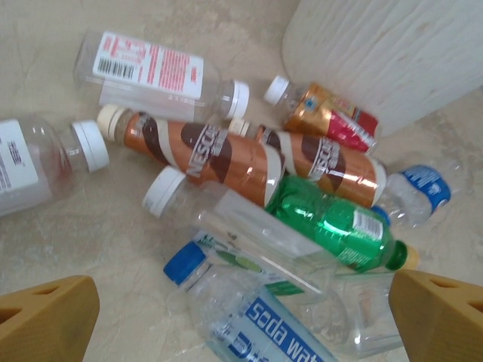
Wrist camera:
How far are the gripper fingertips from the green bottle seen at <343, 226>?

Approximately 18 cm

Should the TCP slide left or right to align with the white label seen at <17, 169>?

Left

Compute the lateral displacement of the brown bottle seen at <207, 152> from the center of the fingertips.

Left by 3 cm

